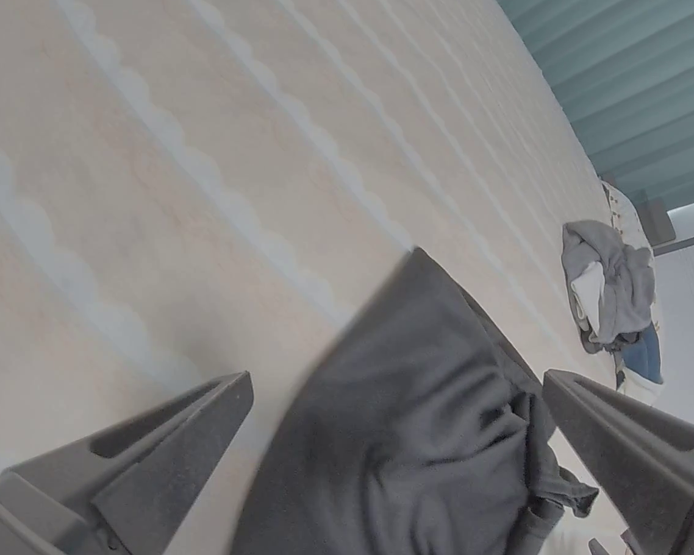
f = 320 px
Work out whether point 328,266 or point 508,162 is the more distant one. Answer: point 508,162
What's the camera depth reading for point 557,298, in inches? No need to be exact. Number only. Answer: 16
Depth reading at point 116,228, in inches? No need to be exact. Number only. Answer: 5
